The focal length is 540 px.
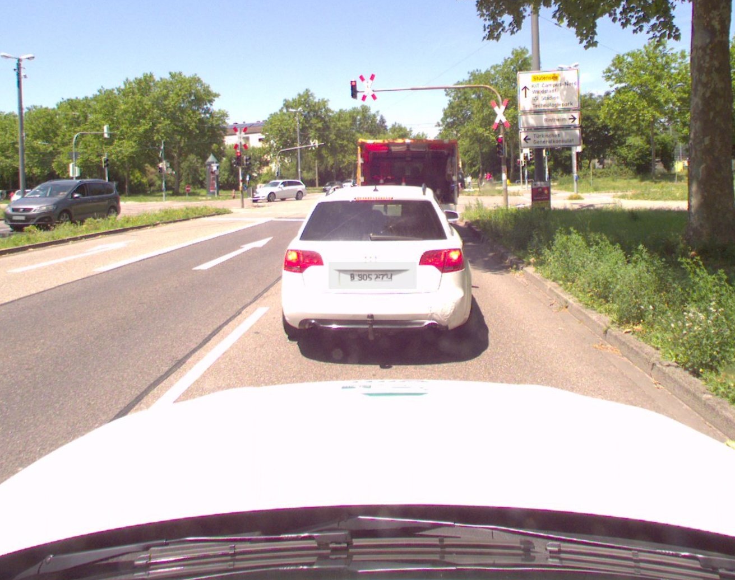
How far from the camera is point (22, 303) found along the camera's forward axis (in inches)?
283

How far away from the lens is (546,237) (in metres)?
8.78

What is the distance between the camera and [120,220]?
17.9 meters

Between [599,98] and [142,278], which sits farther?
[599,98]

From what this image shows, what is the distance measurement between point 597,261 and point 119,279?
695 cm

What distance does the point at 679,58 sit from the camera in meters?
46.6

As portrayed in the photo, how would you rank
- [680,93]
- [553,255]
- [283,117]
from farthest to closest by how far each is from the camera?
[283,117], [680,93], [553,255]

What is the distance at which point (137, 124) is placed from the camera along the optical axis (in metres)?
65.2

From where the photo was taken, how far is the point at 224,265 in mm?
9841

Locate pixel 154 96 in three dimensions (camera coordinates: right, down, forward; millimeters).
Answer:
(-26086, -23244, 63498)

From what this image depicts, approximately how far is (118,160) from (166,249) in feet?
222

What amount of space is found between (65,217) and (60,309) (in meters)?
13.7

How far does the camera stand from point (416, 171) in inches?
582

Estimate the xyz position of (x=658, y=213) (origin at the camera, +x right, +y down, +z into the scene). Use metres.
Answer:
(8.89, -2.33, 16.33)

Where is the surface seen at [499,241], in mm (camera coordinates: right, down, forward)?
(2708, -1016, 11152)

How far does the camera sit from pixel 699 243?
7.68 meters

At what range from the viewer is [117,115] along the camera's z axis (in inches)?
2571

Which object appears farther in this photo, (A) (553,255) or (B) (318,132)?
(B) (318,132)

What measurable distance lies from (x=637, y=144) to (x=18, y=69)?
5762 cm

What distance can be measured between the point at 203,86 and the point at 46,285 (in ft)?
221

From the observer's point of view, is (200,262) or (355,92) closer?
(200,262)

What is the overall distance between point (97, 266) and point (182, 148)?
70444 millimetres

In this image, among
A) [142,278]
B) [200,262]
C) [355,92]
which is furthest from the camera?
[355,92]
